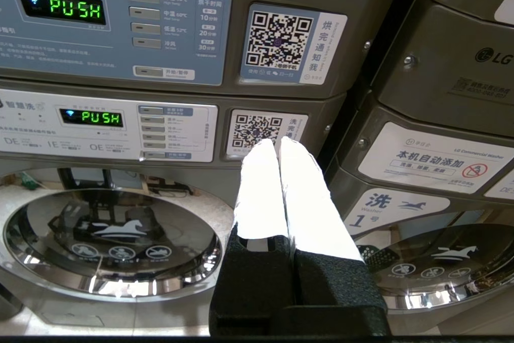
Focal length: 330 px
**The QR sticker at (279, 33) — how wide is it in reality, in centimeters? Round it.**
6 cm

